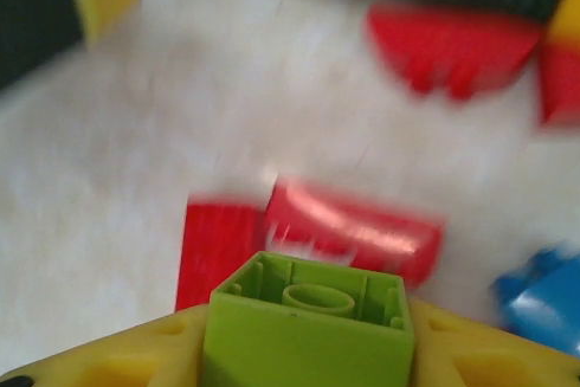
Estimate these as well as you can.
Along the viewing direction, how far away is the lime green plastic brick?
3 inches.
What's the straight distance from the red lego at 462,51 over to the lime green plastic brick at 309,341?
5 inches.
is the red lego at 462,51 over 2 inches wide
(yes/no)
No.
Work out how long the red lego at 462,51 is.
2 inches.
